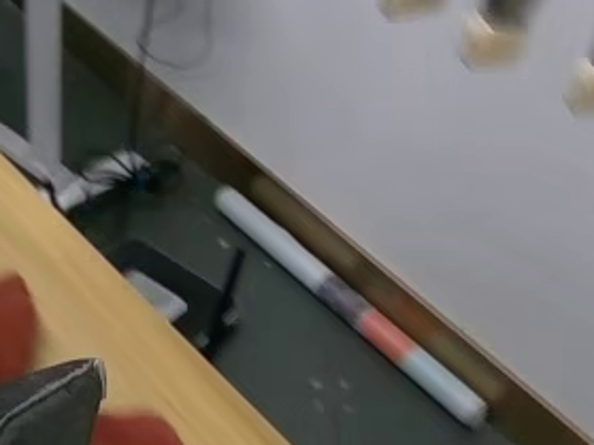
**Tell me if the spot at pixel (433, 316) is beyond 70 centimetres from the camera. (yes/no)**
Yes.

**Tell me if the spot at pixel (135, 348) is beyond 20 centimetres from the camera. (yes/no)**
Yes.

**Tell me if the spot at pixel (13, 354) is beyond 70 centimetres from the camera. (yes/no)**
No.

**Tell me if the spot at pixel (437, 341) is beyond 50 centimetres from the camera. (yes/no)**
Yes.

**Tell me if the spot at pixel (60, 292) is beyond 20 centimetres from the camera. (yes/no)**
Yes.

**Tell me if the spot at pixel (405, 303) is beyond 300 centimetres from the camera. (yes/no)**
No.

